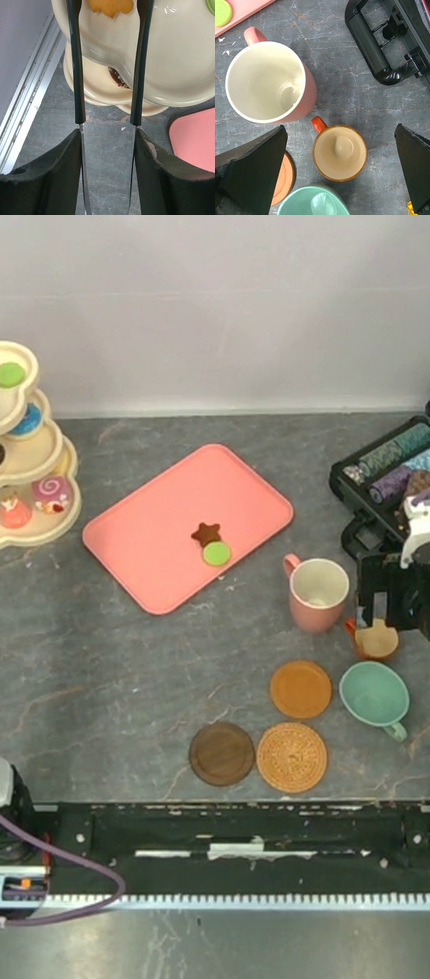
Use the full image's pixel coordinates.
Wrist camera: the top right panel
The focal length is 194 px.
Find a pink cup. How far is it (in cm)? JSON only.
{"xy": [268, 83], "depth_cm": 25.0}
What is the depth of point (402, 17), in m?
0.237
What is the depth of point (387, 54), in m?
0.286
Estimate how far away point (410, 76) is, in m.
0.281
